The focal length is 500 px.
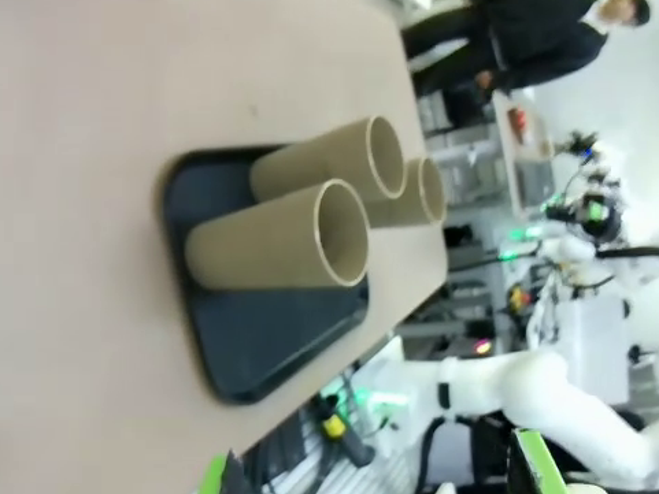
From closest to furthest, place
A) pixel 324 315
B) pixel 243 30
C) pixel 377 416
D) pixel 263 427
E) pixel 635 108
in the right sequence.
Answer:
1. pixel 263 427
2. pixel 243 30
3. pixel 324 315
4. pixel 377 416
5. pixel 635 108

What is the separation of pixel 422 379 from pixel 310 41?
0.66 metres

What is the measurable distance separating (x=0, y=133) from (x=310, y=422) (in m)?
0.69

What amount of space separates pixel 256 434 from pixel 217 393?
7.5cm

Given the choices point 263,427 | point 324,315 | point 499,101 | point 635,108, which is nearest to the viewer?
point 263,427

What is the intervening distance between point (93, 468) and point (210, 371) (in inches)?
5.80

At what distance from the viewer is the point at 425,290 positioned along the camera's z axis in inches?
37.71

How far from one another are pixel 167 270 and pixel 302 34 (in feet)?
1.43

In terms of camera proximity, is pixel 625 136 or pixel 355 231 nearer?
pixel 355 231

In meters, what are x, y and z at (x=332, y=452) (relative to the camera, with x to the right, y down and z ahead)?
(0.004, 0.375, 0.860)

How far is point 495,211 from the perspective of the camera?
2.50m

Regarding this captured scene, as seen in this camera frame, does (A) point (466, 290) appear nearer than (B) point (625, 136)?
Yes

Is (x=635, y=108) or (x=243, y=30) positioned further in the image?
(x=635, y=108)

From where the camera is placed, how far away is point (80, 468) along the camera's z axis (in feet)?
1.08

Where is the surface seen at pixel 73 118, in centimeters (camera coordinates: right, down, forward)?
(-21.4, -10.9, 37.0)

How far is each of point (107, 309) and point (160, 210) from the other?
0.361 feet

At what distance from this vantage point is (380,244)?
814mm

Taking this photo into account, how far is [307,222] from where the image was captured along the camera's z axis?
370 millimetres

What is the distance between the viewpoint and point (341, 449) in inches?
33.67

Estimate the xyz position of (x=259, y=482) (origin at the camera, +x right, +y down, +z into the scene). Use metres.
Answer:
(-0.106, 0.350, 0.682)

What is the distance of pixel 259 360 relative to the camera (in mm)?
530

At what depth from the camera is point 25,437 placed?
0.30m

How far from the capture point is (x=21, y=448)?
292mm
